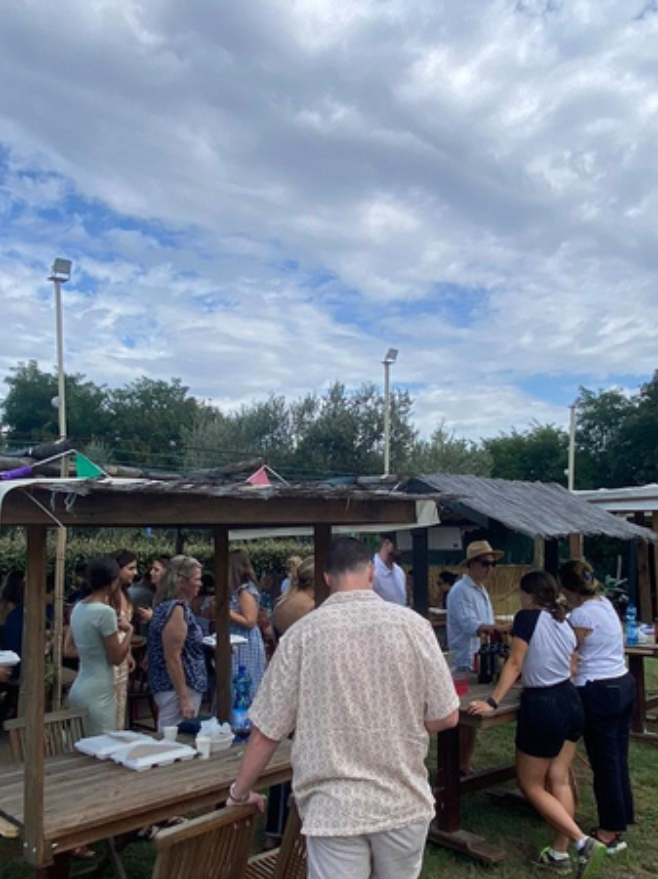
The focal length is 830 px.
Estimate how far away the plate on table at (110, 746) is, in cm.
394.2
